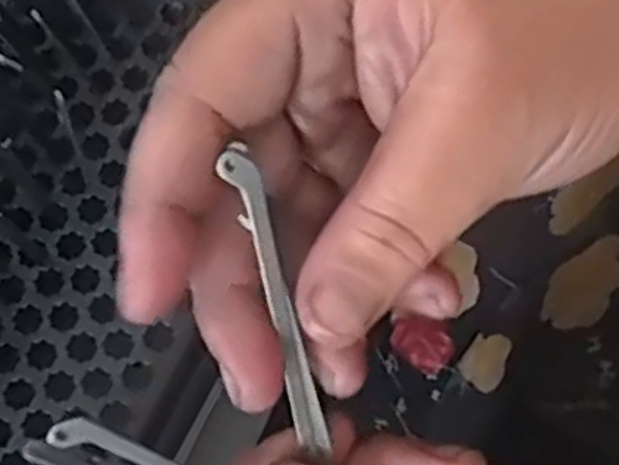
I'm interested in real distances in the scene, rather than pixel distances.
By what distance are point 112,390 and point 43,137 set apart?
95mm

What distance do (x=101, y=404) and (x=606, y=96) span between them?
0.406ft

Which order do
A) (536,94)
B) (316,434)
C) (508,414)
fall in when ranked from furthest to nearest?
(508,414), (316,434), (536,94)

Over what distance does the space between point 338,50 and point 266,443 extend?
0.301 ft

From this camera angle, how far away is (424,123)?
17.3 centimetres

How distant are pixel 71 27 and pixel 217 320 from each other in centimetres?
12.3

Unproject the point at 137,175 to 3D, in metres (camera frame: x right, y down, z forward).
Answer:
(-0.034, -0.011, 0.175)

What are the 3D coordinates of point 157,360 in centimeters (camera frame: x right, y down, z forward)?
(-3.4, 2.9, 19.8)

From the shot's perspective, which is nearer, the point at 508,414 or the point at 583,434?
the point at 583,434

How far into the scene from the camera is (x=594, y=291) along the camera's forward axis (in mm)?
300

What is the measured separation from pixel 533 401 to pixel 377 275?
0.143 metres

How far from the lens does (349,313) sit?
17.5 cm

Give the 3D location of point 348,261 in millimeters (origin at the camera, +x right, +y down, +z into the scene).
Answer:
(8, 6, 176)

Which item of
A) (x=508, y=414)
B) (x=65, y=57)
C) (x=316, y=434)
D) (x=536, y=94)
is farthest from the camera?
(x=508, y=414)

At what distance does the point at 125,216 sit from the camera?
6.92 inches

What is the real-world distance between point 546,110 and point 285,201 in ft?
0.200

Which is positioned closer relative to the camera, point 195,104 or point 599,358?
point 195,104

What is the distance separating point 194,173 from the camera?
0.573ft

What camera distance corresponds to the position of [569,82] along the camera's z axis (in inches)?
6.78

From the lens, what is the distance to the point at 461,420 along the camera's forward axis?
1.090ft

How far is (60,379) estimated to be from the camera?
0.197 meters

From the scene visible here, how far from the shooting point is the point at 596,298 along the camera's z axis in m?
0.297
